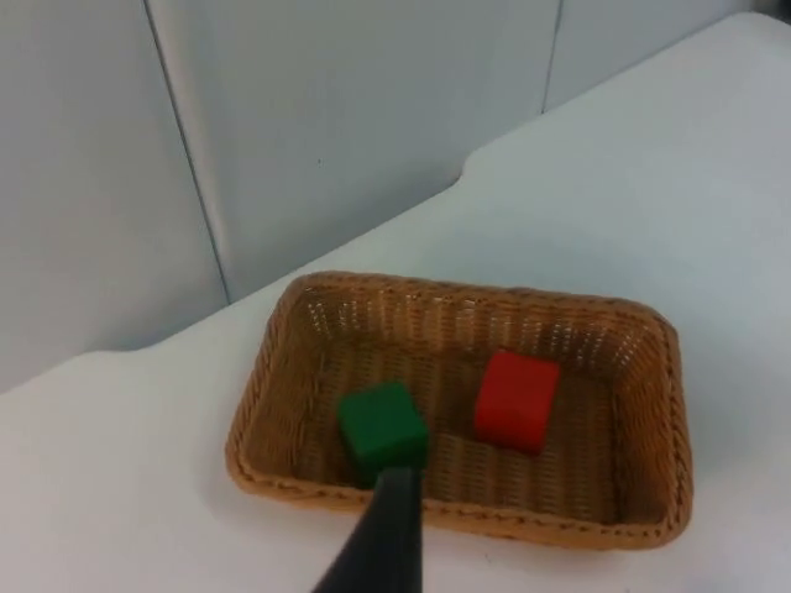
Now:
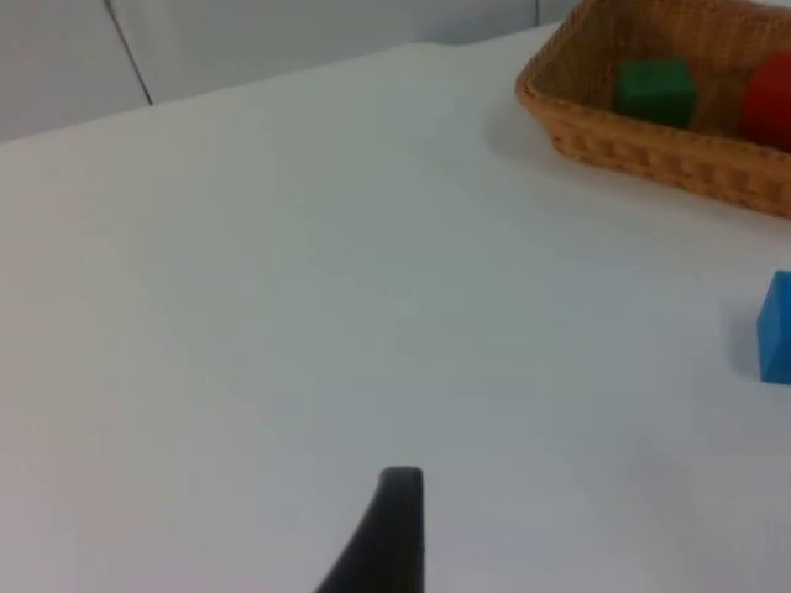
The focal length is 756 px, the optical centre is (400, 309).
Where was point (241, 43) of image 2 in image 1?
out of view
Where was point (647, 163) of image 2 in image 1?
hidden
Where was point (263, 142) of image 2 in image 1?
out of view
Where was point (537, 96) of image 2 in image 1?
[256, 479]
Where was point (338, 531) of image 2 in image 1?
out of view
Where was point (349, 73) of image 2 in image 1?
[3, 422]
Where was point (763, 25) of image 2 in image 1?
[469, 307]
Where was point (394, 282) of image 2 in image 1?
out of view
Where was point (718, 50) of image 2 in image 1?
[430, 331]
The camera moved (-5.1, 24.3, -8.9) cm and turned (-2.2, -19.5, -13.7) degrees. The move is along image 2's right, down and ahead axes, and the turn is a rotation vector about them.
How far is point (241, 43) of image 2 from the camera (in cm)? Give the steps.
Same point in image 1: out of view, so can't triangulate
Depth by eye ≈ 71.8 cm
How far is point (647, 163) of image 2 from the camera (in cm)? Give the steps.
Same point in image 1: hidden, so can't triangulate
Depth by eye ≈ 57.4 cm
